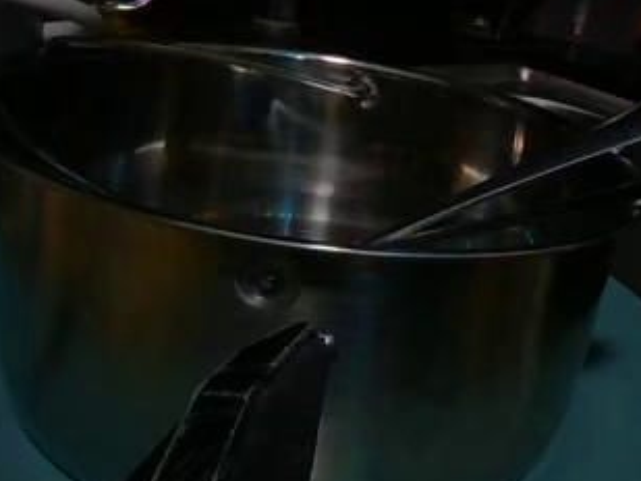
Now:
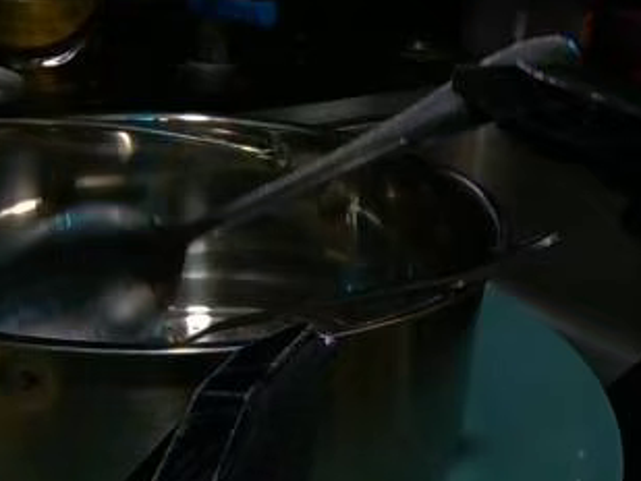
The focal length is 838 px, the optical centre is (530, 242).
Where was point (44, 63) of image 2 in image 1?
[118, 6]
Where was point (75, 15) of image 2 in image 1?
out of view
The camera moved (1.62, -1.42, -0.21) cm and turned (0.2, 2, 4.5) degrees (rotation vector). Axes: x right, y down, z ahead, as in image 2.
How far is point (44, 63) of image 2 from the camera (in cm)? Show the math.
Match in image 1: (118, 6)
Lens distortion: small
Without the rotation = (118, 6) rotated by (-0.2, -2, -4.5) degrees = (64, 40)
Disparity in y = 40 - 63 = -23 px
Pixels from centre = 40 - 242 = -202 px
Depth = (focal length × move down - pixels from centre × move ahead) / disparity = (838 × (-1.42) - (-202) × (-0.21)) / (-23) = (-1189.96 - 42.42) / (-23) = -1232.38 / (-23) = 53.6 cm
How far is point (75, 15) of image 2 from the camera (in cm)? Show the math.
Match in image 1: out of view, so can't triangulate
Depth by eye ≈ 55.3 cm
